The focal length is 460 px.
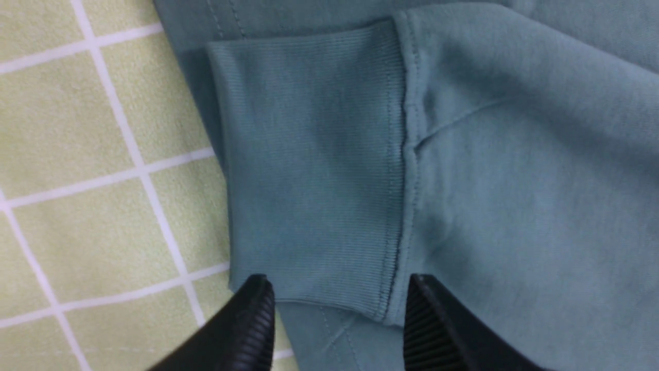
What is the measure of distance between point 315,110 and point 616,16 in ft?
0.31

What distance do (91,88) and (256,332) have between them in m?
0.09

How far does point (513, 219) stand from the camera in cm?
15.7

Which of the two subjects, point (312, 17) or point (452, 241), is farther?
point (452, 241)

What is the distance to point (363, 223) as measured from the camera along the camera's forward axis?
154 millimetres

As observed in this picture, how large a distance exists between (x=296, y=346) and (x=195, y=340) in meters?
0.09

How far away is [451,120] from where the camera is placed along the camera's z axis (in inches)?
5.79

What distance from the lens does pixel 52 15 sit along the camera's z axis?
133 mm

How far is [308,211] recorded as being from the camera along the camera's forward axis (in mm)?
152

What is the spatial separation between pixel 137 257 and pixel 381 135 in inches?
3.51

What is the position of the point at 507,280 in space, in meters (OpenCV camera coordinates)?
(0.061, 0.031, 0.163)

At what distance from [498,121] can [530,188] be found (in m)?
0.03

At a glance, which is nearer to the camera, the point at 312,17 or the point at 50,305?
the point at 312,17

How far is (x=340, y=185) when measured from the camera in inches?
5.91

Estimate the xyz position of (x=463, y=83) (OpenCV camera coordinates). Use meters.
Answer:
(0.041, -0.033, 0.144)

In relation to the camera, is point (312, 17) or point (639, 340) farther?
point (639, 340)

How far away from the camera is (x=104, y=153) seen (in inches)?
5.68

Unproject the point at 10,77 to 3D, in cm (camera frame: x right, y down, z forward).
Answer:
(-9.5, -3.4, 13.7)

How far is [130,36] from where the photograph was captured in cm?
13.6

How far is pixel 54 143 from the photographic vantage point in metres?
0.14

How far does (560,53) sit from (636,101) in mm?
30
